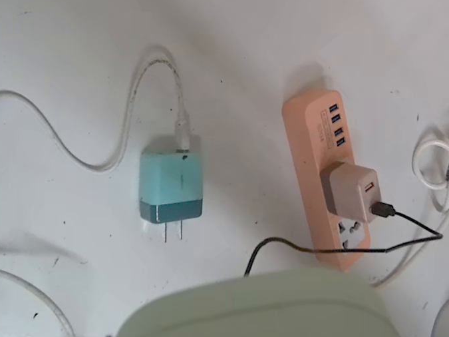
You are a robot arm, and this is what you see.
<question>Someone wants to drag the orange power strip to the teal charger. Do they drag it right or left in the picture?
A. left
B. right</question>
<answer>A.</answer>
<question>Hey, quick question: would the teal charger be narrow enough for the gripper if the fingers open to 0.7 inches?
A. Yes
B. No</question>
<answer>B.</answer>
